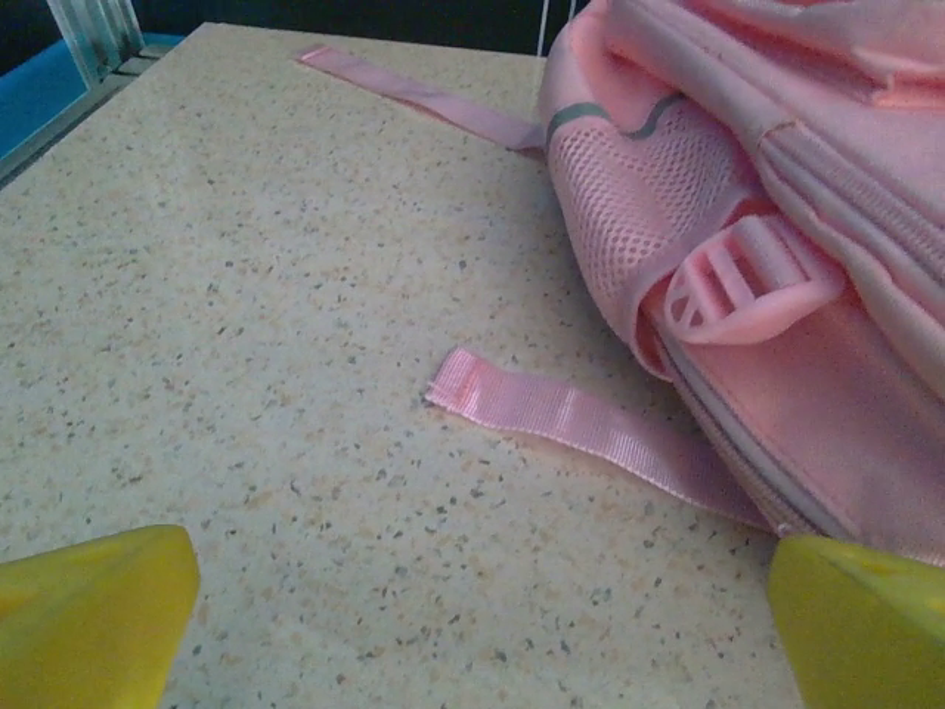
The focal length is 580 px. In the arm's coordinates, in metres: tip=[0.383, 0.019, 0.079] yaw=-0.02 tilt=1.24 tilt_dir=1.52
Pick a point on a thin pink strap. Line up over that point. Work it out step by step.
Thin pink strap: pixel (499, 399)
Going straight down, the gripper lands at: (458, 682)
Error right in the picture ~ 0.012 m
Error up in the picture ~ 0.089 m
Picture right, in the arm's axes = (cos(yaw), sin(yaw)) = (cos(-0.02), sin(-0.02)) = (1.000, -0.020)
Picture up, in the arm's axes = (-sin(yaw), cos(yaw)) = (0.020, 1.000)
Move = error right * picture right + error up * picture up = 0.012 * (1.000, -0.020) + 0.089 * (0.020, 1.000) = (0.014, 0.089) m
New position = tip + move = (0.383, 0.019) + (0.014, 0.089) = (0.397, 0.108) m
Distance to move = sqrt(0.014**2 + 0.089**2) = 0.090 m
Lined up before the move (within 0.02 m)? 0.090 >= 0.02, so no
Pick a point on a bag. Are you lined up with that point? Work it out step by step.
Bag: pixel (746, 148)
Going straight down, the gripper lands at: (458, 682)
Error right in the picture ~ 0.073 m
Error up in the picture ~ 0.112 m
Picture right, in the arm's axes = (cos(yaw), sin(yaw)) = (cos(-0.02), sin(-0.02)) = (1.000, -0.020)
Picture up, in the arm's axes = (-sin(yaw), cos(yaw)) = (0.020, 1.000)
Move = error right * picture right + error up * picture up = 0.073 * (1.000, -0.020) + 0.112 * (0.020, 1.000) = (0.075, 0.111) m
New position = tip + move = (0.383, 0.019) + (0.075, 0.111) = (0.458, 0.130) m
Distance to move = sqrt(0.075**2 + 0.111**2) = 0.134 m
Lined up (within 0.02 m)? 0.134 >= 0.02, so no
